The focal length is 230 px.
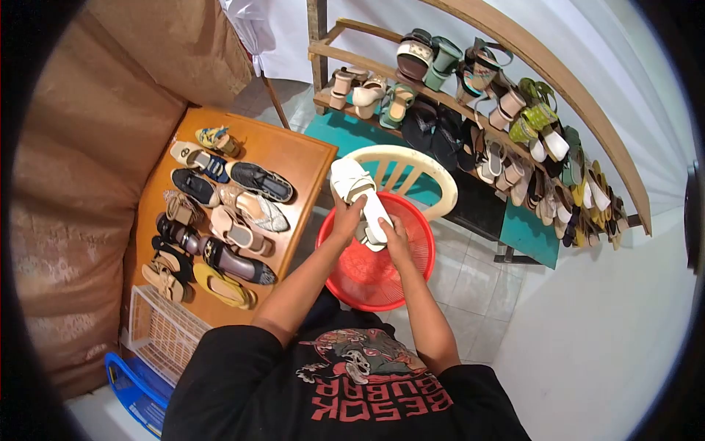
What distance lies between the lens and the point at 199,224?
0.660 m

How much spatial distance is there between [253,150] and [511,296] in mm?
2024

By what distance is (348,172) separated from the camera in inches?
21.78

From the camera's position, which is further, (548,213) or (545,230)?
(545,230)

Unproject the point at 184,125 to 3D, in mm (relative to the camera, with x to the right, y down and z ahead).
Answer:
(-769, -410, 714)

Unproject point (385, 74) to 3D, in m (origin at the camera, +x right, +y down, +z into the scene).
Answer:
(0.072, -0.371, 0.498)

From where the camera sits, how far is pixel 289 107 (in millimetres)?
1564

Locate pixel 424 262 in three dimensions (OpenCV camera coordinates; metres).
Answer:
(0.275, 0.185, 0.900)

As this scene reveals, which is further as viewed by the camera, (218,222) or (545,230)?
(545,230)

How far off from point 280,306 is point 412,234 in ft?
2.510

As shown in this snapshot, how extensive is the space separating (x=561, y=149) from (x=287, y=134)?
33.83 inches

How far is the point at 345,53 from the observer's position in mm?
480

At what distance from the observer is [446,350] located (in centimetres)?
38.2

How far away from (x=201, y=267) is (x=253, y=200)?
0.917 ft

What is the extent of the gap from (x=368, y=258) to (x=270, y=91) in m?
0.969

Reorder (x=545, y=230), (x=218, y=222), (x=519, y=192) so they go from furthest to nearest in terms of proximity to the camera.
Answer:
(x=545, y=230)
(x=519, y=192)
(x=218, y=222)

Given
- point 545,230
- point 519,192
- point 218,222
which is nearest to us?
point 218,222

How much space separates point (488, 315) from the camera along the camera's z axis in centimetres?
145.1

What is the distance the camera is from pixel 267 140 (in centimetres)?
71.9

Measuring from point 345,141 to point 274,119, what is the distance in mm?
940

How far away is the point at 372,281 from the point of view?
1000 mm

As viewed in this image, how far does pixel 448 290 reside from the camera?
57.37 inches
